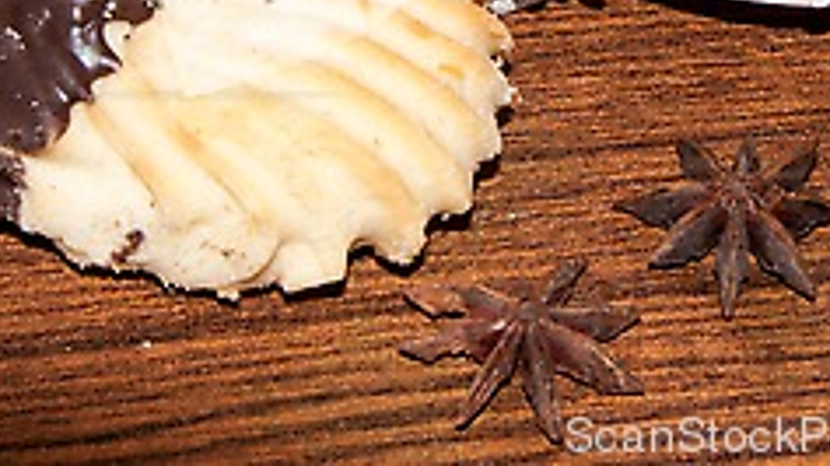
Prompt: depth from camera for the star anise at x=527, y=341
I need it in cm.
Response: The camera is 44.5 cm from the star anise at x=527, y=341.

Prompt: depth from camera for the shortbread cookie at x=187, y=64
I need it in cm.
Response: The camera is 44.8 cm from the shortbread cookie at x=187, y=64.

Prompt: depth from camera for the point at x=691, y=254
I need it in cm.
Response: The camera is 45.9 cm from the point at x=691, y=254.

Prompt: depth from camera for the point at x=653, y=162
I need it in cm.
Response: The camera is 47.5 cm from the point at x=653, y=162.

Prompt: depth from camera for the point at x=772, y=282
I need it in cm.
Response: The camera is 45.8 cm from the point at x=772, y=282.

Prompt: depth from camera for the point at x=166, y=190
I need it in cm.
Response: The camera is 44.0 cm from the point at x=166, y=190.

